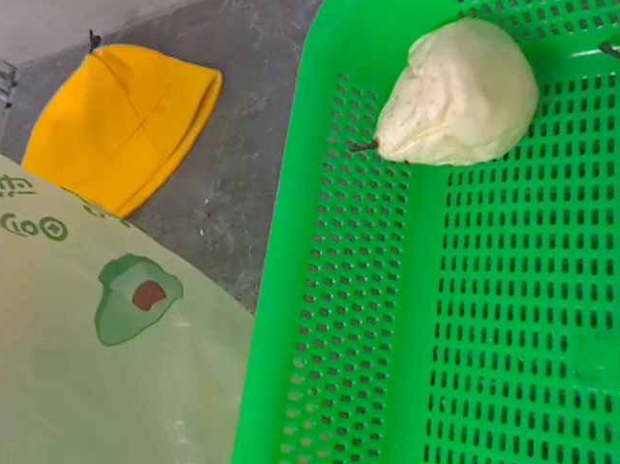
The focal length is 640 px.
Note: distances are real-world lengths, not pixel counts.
How far apart, point to point, are pixel (x=316, y=255) and pixel (x=575, y=279)? No need to be exact.
13 cm
am i right that pixel (x=462, y=241) is further from camera than pixel (x=606, y=428)
Yes
Let me know the depth of pixel (x=575, y=279). No need to be exact.
33 cm
Judging from the image, how far is pixel (x=462, y=241) from pixel (x=296, y=377)? No need to be exact.
12 cm
